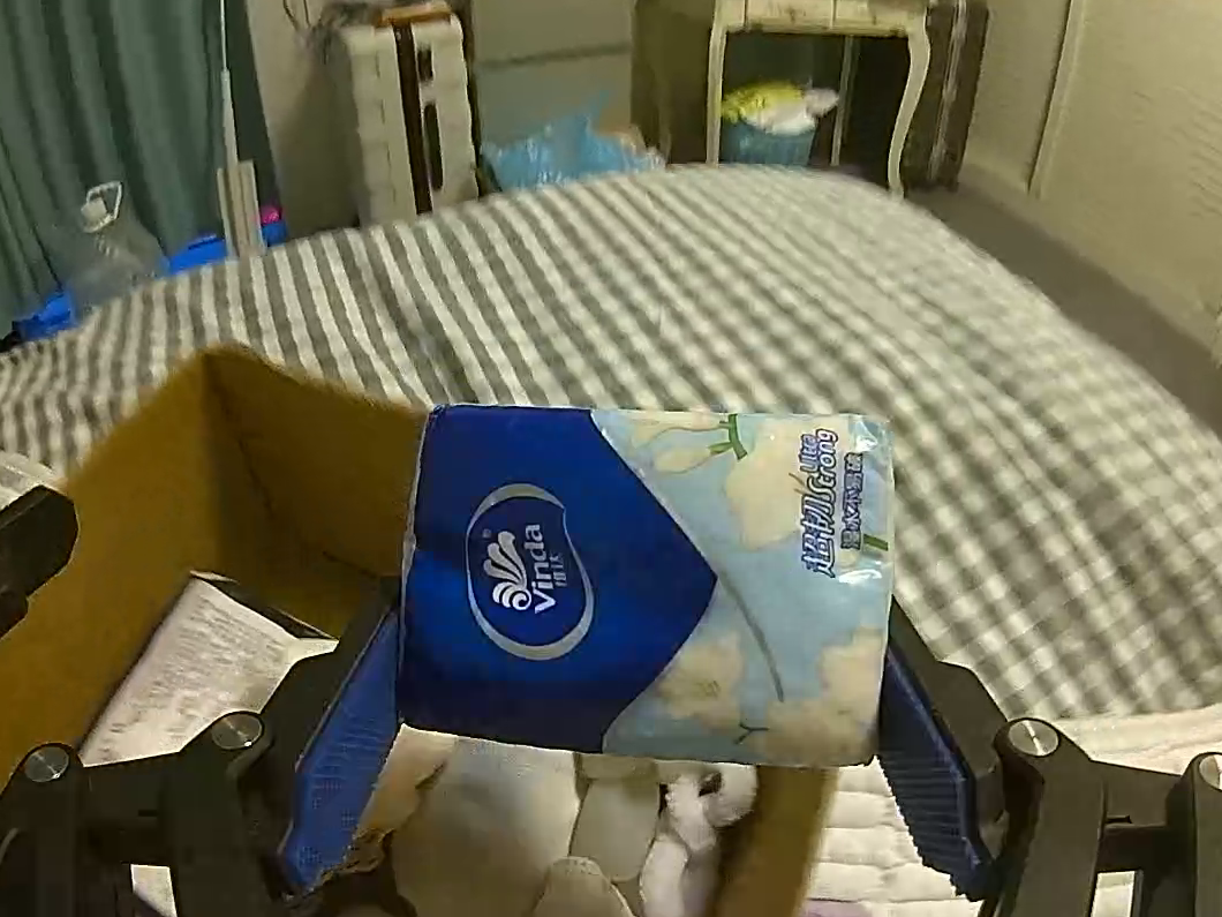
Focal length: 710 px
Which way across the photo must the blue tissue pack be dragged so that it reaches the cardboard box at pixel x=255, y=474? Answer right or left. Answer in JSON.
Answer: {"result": "left"}
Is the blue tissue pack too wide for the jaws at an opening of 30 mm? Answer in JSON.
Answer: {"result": true}
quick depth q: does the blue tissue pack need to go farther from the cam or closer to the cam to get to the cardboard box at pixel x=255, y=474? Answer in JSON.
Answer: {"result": "farther"}
